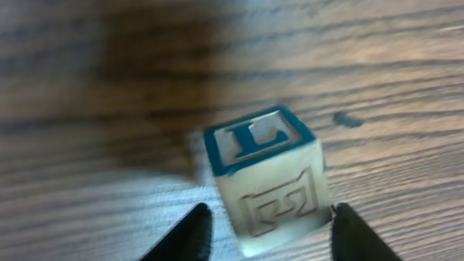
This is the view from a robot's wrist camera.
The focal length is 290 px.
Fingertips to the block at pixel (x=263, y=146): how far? The gap is 1.2 inches.
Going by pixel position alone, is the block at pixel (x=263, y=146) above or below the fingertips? In the camera image, the block at pixel (x=263, y=146) is above the fingertips.
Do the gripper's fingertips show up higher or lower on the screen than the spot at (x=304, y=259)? The gripper's fingertips are higher in the picture.
